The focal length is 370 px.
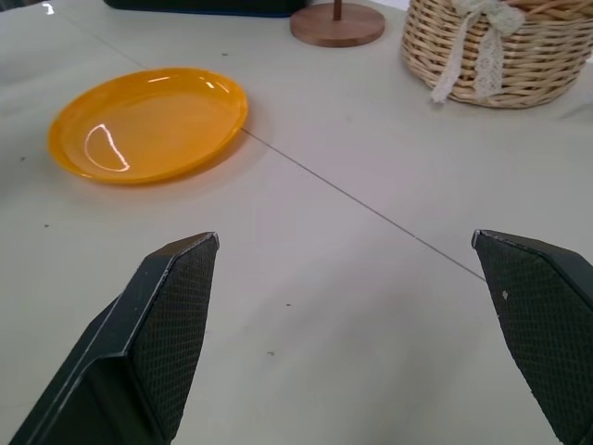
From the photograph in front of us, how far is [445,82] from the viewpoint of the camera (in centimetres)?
39.8

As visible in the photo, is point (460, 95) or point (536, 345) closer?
point (536, 345)

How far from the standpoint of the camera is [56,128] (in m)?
0.358

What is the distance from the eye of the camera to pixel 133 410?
2.37 inches

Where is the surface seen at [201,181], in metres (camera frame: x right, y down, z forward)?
(-0.082, -0.037, 0.333)

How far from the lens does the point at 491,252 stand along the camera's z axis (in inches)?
3.73

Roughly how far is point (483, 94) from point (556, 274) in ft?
1.253

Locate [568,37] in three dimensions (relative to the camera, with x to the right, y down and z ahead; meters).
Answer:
(0.274, -0.183, 0.360)

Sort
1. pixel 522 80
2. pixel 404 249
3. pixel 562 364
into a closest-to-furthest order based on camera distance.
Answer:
1. pixel 562 364
2. pixel 404 249
3. pixel 522 80

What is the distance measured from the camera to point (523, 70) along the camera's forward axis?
370 mm

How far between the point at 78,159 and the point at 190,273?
0.324 metres

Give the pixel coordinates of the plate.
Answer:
[148,120]

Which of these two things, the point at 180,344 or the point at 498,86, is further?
the point at 498,86

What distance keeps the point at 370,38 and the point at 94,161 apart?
0.419 m

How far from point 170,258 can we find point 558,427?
8.3 cm

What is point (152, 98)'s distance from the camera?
16.90 inches

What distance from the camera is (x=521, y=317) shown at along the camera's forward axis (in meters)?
0.082

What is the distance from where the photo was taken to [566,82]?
1.289ft
